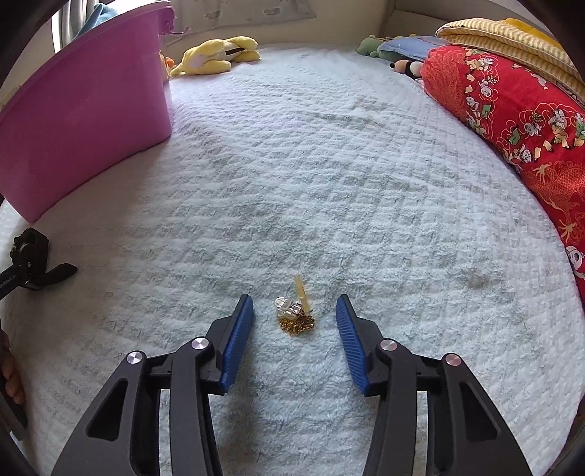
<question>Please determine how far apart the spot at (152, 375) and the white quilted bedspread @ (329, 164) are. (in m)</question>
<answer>Around 0.196 m, point to point.</answer>
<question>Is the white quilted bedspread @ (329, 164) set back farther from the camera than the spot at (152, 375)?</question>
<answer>yep</answer>
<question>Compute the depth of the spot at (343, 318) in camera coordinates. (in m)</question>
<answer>Looks like 0.104 m.</answer>
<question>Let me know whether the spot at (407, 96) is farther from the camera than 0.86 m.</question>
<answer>nope</answer>
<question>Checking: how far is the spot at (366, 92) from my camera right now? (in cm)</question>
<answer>33.0 cm from the camera.</answer>
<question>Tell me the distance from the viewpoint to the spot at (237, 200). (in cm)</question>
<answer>It's about 16.2 cm away.</answer>
